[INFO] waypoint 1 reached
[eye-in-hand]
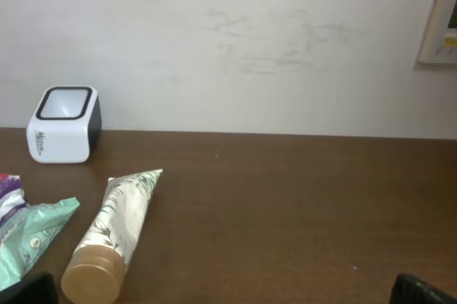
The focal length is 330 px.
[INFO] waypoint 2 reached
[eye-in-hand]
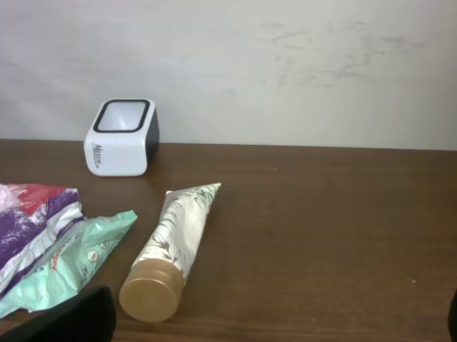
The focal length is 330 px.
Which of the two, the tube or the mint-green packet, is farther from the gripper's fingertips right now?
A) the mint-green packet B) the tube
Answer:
A
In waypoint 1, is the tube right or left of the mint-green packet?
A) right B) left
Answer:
A
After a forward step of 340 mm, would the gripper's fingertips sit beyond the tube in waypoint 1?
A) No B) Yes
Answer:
B
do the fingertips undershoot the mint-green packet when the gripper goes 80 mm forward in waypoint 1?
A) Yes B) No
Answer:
A
